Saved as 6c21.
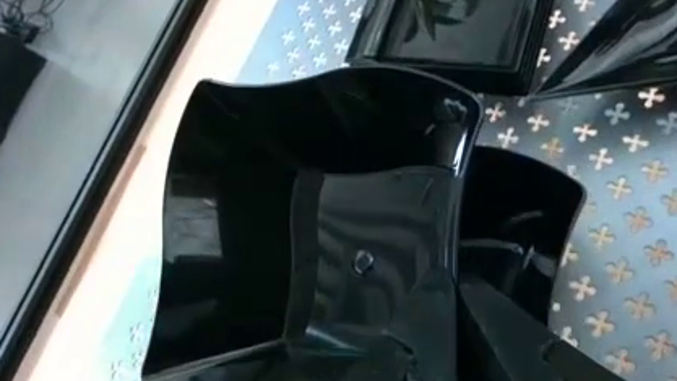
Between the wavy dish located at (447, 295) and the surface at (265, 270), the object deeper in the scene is the surface at (265, 270).
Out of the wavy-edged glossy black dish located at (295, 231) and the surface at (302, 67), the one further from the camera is the surface at (302, 67).
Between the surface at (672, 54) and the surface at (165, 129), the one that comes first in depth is the surface at (672, 54).
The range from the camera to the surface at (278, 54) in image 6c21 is 25.7 cm.
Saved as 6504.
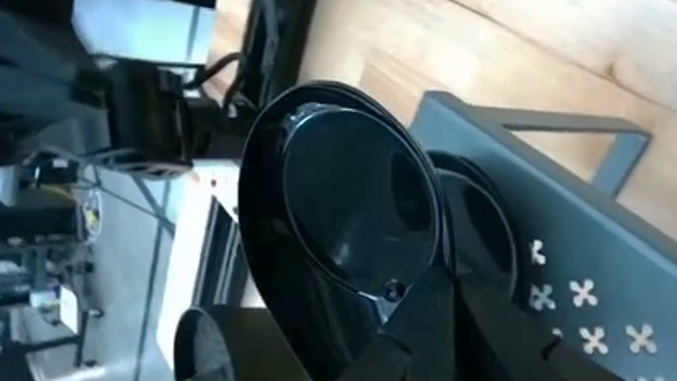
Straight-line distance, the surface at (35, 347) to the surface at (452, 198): 423.4 cm.
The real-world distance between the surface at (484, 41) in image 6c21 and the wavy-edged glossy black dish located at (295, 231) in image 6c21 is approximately 9.0 cm.
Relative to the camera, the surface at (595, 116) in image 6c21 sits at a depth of 16.0 cm.
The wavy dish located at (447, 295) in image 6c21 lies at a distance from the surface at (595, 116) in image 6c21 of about 10.5 cm.
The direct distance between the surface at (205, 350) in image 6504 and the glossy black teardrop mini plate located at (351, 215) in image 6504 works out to 37.8 cm.
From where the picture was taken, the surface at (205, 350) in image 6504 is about 47.8 cm away.
